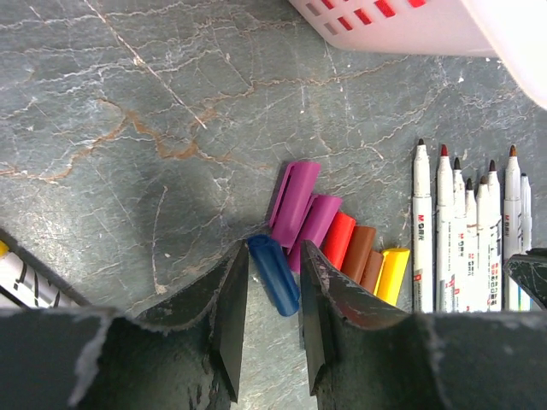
**How wide do my fingers need to spread to hold the blue cap near <278, 282>?**
1.4cm

**The blue cap near <278, 282> — real length?**
4.2cm

**Tell me the distance between the camera and the blue cap near <278, 282>.**
15.4cm

